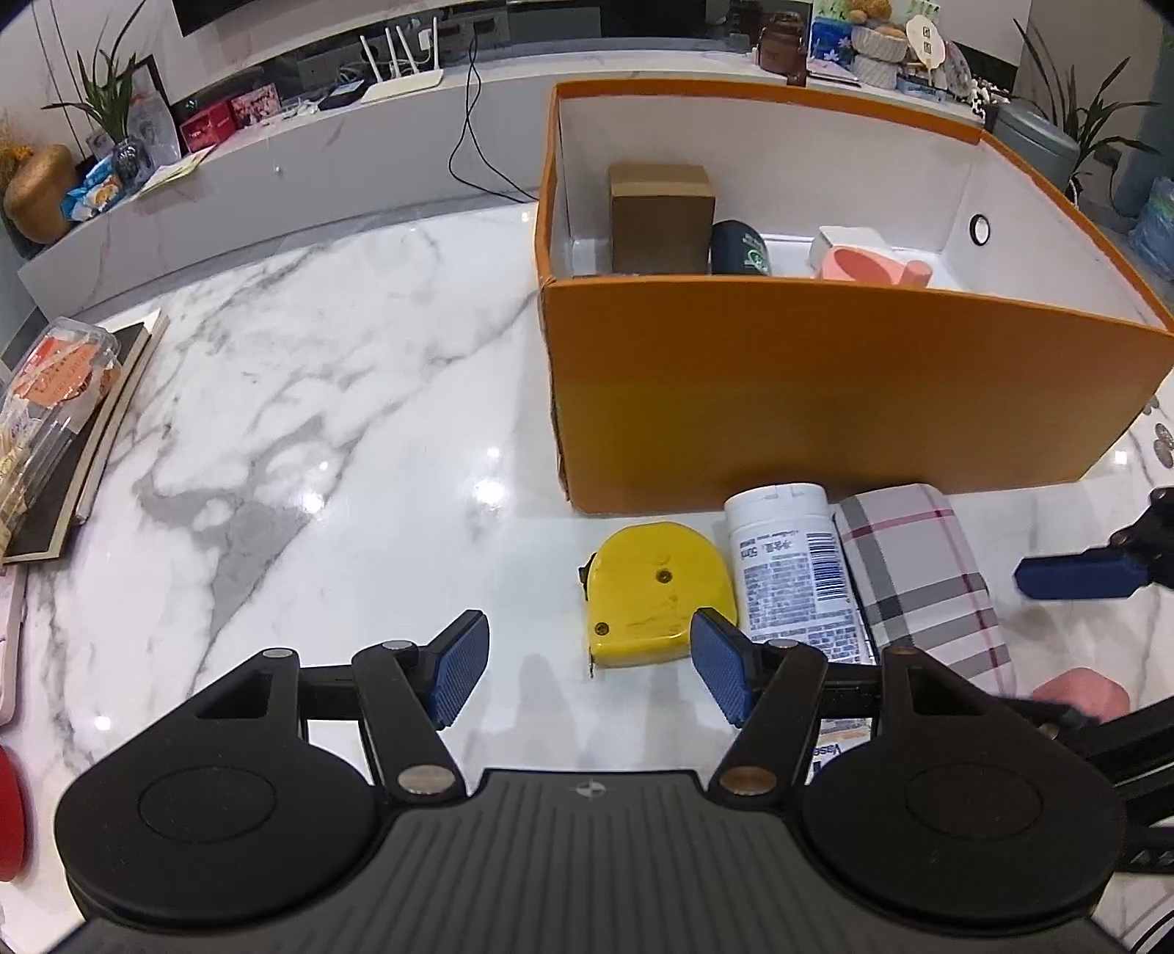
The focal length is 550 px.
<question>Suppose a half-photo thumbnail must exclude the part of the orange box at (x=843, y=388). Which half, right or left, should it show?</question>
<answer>Left</answer>
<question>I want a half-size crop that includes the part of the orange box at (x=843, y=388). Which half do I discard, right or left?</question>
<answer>Left</answer>
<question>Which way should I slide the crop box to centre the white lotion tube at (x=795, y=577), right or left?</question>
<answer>Right</answer>
